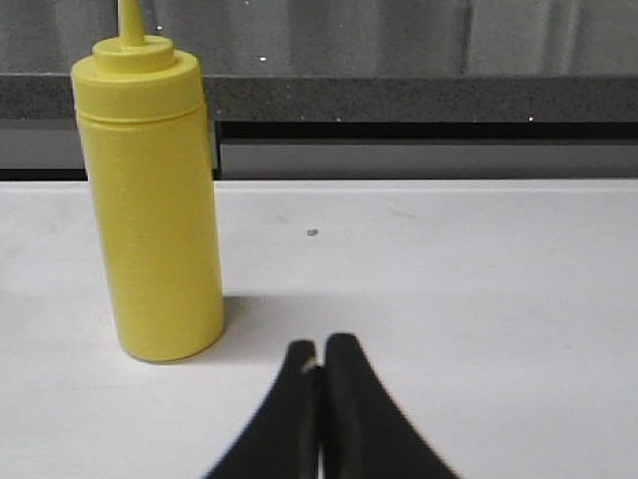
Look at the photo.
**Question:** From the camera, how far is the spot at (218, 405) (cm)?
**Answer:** 35.7

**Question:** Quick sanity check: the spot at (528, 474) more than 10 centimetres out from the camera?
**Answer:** yep

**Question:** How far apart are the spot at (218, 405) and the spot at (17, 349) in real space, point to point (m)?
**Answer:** 0.129

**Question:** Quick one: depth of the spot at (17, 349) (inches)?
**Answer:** 15.5

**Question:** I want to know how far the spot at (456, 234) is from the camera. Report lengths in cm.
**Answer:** 50.9

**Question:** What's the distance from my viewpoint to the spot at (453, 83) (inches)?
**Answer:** 21.2

